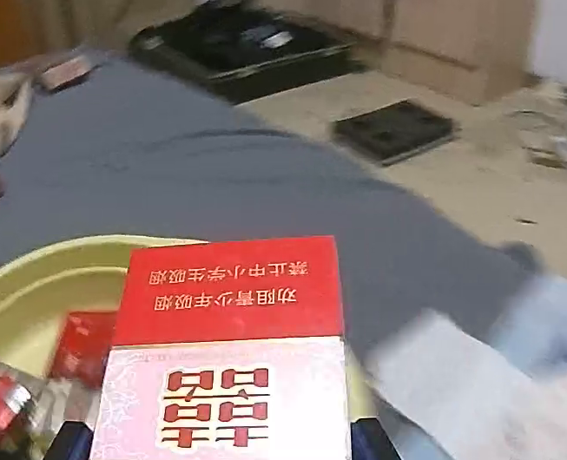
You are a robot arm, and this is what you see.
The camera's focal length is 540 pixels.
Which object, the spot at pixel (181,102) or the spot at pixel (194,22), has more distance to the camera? the spot at pixel (194,22)
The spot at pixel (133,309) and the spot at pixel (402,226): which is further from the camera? the spot at pixel (402,226)
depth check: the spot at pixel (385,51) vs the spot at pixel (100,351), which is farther the spot at pixel (385,51)
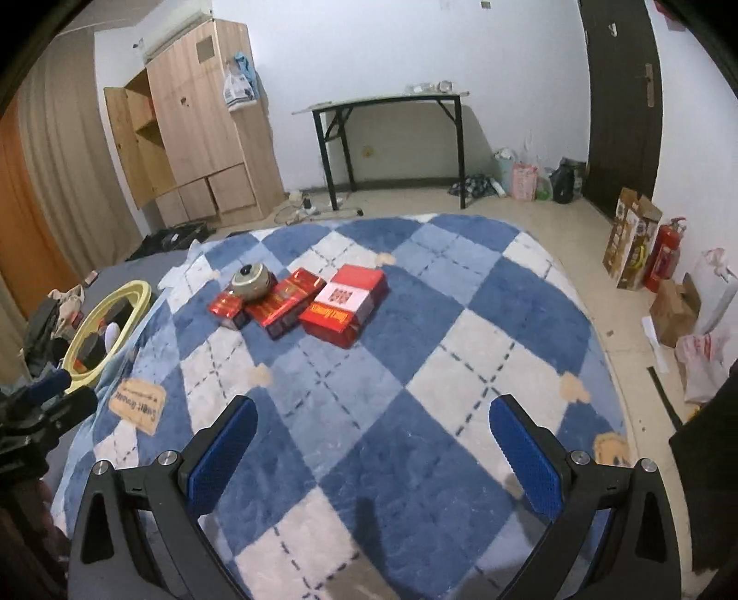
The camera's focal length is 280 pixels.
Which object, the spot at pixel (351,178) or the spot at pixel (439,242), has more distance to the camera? the spot at pixel (351,178)
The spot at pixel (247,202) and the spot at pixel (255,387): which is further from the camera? the spot at pixel (247,202)
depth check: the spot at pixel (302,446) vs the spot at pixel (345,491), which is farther the spot at pixel (302,446)
